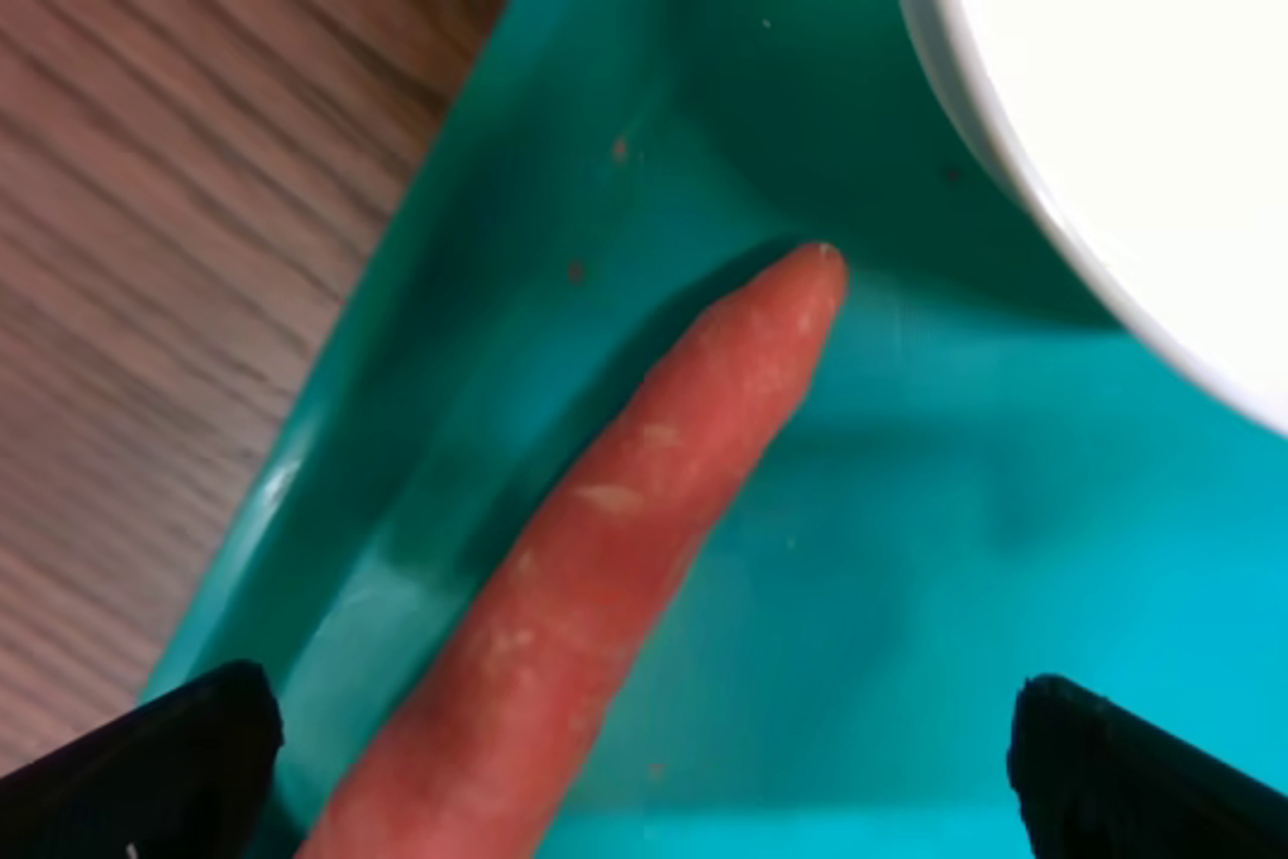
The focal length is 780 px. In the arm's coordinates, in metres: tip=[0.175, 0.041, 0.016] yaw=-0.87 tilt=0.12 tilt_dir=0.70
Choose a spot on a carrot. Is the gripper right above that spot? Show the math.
Carrot: at (621, 502)
Where the gripper would land: (639, 677)
Error right in the picture ≈ -0.003 m
Error up in the picture ≈ 0.025 m
Picture right, in the arm's axes = (cos(yaw), sin(yaw)) = (cos(-0.87), sin(-0.87)) = (0.645, -0.764)
Picture up, in the arm's axes = (-sin(yaw), cos(yaw)) = (0.764, 0.645)
Move = error right · picture right + error up · picture up = -0.003 · (0.645, -0.764) + 0.025 · (0.764, 0.645) = (0.017, 0.018) m
Target = tip + move = (0.175, 0.041) + (0.017, 0.018) = (0.192, 0.059) m
Distance to move = √(0.017² + 0.018²) = 0.025 m
Lined up (within 0.02 m)? 0.025 ≥ 0.02, so no
